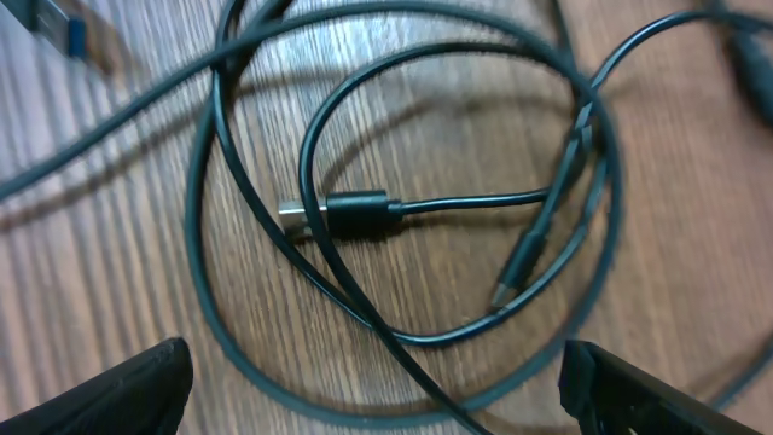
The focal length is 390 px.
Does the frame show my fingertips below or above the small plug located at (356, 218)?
Below.

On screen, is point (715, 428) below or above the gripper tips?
Below.

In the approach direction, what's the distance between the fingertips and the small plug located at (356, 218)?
2.9 cm.

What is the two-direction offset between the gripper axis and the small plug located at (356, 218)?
Left by 0.7 cm / up by 2.4 cm.

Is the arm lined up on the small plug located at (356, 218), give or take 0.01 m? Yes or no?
No.

